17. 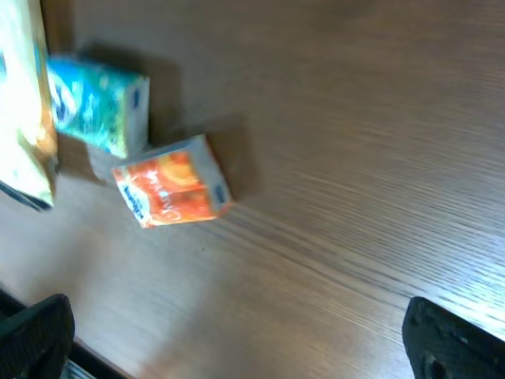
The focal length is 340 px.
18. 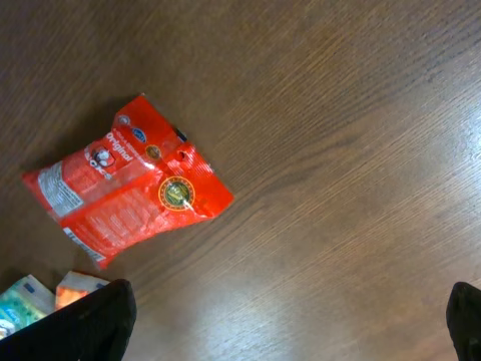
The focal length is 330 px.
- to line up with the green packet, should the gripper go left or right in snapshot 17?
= left
